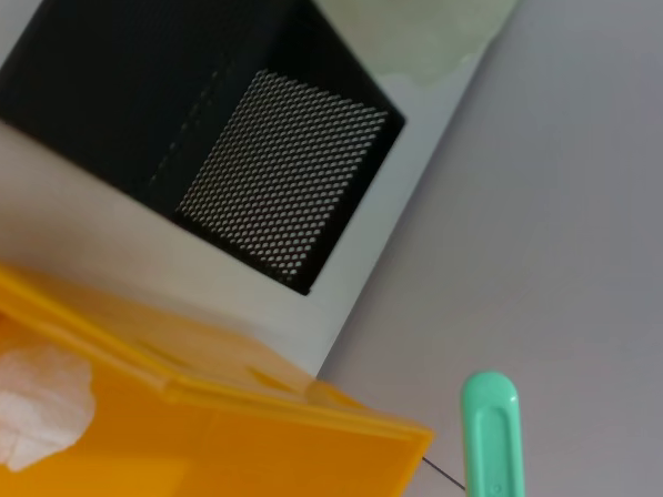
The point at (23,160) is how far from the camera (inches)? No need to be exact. 10 in
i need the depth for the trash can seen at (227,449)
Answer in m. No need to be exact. 0.38 m
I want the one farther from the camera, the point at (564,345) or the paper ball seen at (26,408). the point at (564,345)
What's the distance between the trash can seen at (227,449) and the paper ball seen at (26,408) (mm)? 165 mm
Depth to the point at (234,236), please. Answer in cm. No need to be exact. 25 cm
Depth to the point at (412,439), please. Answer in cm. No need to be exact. 32 cm
